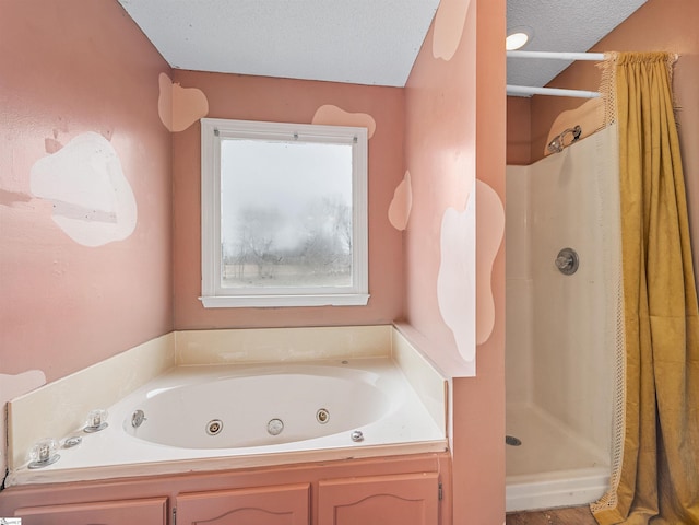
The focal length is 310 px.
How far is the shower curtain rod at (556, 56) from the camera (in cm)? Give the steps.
Edges: (506, 54), (605, 57)
Physical span ≈ 40.2 cm
Span in the image = sqrt((605 - 506)^2 + (57 - 54)^2) = 99 px
Distance = focal length * physical span / span in the image = 310 * 40.2 / 99 = 125.9 cm
